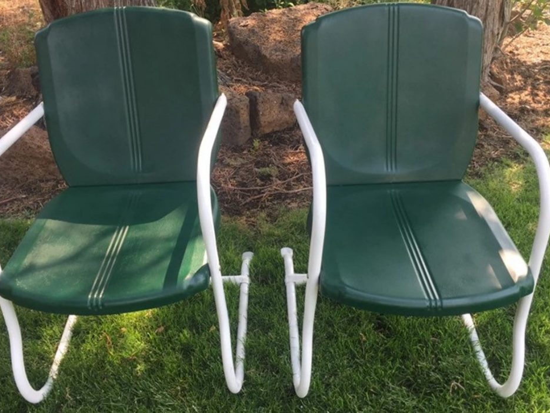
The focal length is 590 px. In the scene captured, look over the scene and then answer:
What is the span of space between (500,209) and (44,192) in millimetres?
2111

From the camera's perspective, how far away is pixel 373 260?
1540 millimetres

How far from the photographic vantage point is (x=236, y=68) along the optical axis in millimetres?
3429

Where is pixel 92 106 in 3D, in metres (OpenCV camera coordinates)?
(-0.59, -0.32, 1.90)

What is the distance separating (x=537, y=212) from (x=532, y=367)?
0.91 m

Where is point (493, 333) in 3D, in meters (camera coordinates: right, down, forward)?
(0.73, 0.42, 1.99)

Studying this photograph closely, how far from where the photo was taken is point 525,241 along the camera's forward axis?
2.37 m

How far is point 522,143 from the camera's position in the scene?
1.53 meters

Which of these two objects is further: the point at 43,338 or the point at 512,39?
the point at 512,39

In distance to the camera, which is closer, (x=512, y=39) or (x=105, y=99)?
(x=105, y=99)

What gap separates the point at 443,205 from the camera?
68.9 inches

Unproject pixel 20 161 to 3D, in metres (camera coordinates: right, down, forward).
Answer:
(-1.23, -0.22, 2.86)

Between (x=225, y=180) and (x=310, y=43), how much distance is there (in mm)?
1209

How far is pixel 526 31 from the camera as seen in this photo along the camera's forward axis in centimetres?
421

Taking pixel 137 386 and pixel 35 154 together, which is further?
pixel 35 154

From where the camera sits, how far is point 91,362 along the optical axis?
6.41ft

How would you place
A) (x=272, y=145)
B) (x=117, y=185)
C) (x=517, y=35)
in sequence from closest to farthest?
1. (x=117, y=185)
2. (x=272, y=145)
3. (x=517, y=35)

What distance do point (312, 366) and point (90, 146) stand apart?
3.31ft

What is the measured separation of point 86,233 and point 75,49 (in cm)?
60

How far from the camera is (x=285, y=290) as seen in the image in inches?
87.8

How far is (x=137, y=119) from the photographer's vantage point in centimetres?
192

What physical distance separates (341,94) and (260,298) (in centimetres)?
82

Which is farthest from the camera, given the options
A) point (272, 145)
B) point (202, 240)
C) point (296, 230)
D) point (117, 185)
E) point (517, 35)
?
point (517, 35)
